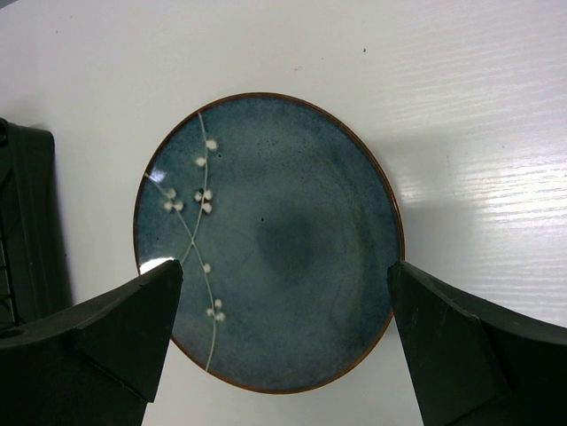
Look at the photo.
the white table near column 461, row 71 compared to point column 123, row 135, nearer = white table near column 461, row 71
